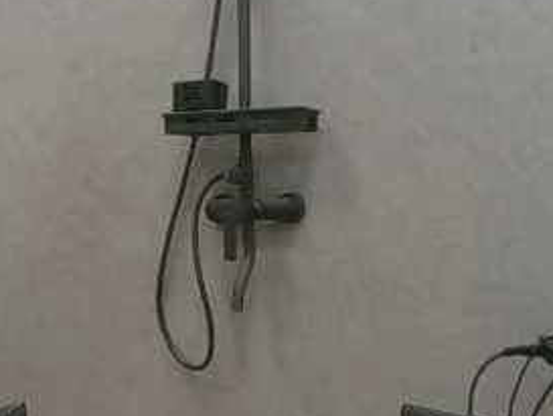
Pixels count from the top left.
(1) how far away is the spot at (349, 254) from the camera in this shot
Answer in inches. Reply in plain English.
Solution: The spot at (349, 254) has a depth from the camera of 59.1 inches.
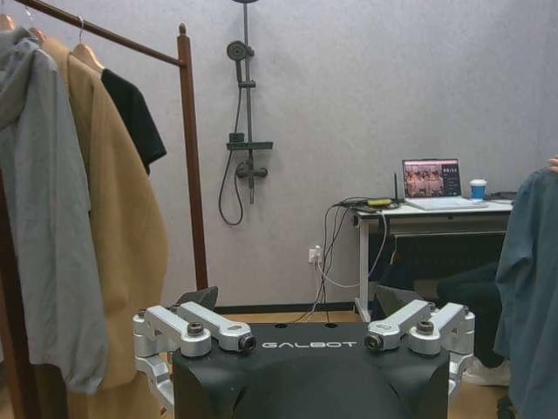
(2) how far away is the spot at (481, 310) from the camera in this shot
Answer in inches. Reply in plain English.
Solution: The spot at (481, 310) has a depth from the camera of 51.8 inches.
